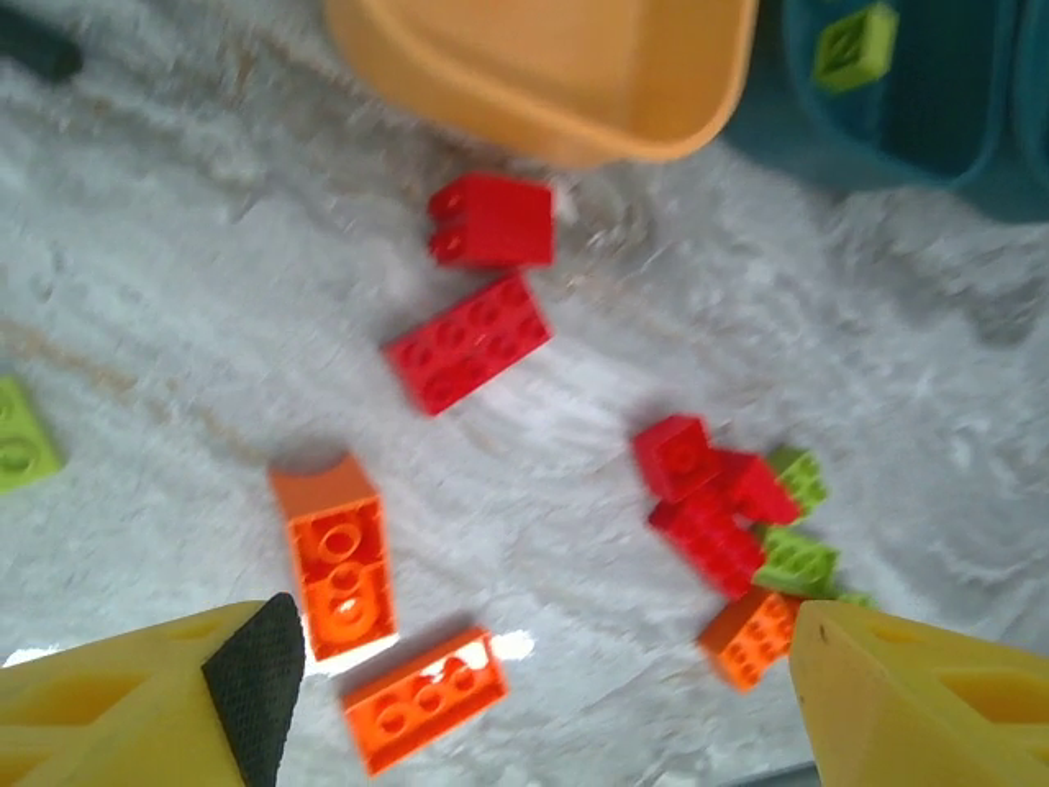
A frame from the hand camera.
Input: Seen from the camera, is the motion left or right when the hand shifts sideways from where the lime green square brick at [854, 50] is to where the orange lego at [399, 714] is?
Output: Left
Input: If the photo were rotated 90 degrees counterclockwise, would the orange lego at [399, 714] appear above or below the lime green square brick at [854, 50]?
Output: Below
